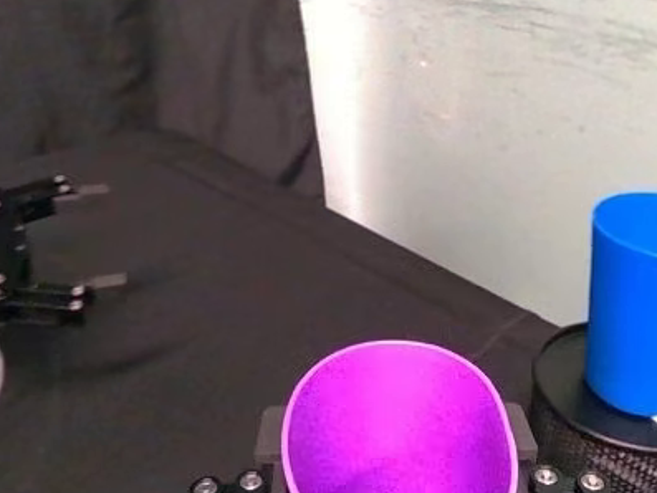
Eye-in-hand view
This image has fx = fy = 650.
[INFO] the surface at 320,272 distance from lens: 0.56 metres.
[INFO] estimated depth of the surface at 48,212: 0.43 metres.
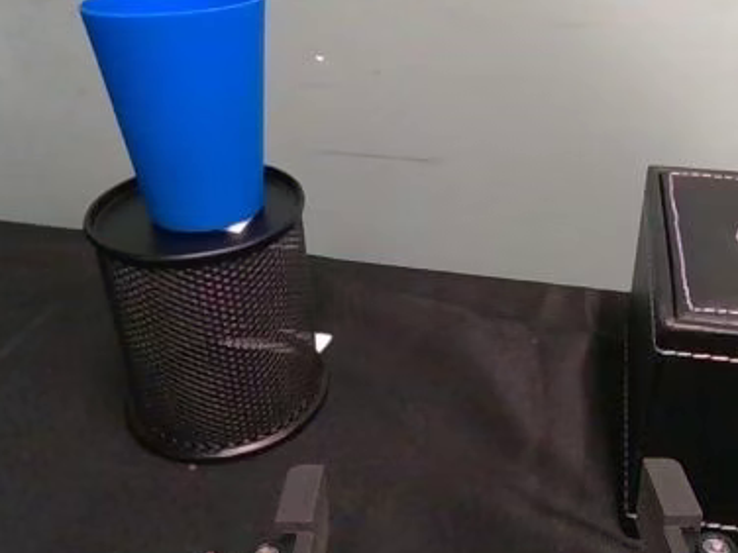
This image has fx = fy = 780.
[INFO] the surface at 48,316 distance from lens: 0.42 metres.
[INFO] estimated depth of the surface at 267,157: 0.76 metres.
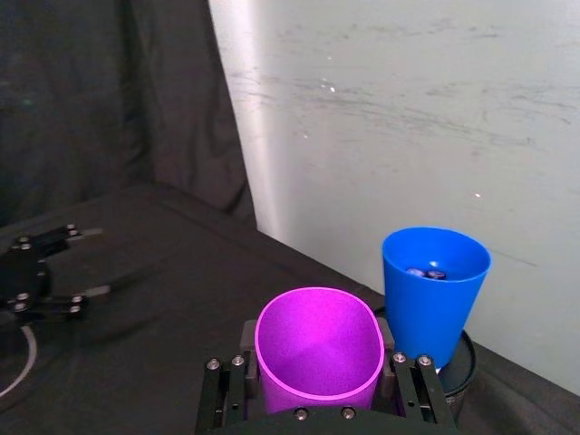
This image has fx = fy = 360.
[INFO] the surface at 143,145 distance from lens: 0.81 metres.
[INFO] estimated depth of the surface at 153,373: 0.36 metres.
